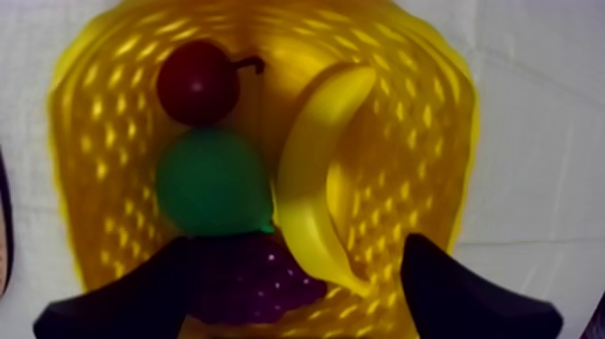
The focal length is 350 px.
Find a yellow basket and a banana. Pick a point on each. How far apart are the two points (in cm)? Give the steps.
Yellow basket: pixel (424, 135), depth ~ 18.3 cm
Banana: pixel (315, 180), depth ~ 21.2 cm
Offset in the image plane ~ 6.4 cm
Depth offset = 21.2 - 18.3 = 2.9 cm
Total distance = sqrt(offset in the image plane**2 + depth offset**2) = sqrt(6.4**2 + 2.9**2) = 7.0 cm
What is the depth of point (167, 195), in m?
0.178
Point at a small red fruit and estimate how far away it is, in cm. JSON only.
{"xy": [197, 84], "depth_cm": 16.2}
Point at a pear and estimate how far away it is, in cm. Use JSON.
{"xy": [212, 180], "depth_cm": 17.5}
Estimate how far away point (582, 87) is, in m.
0.280
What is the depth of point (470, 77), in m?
0.137
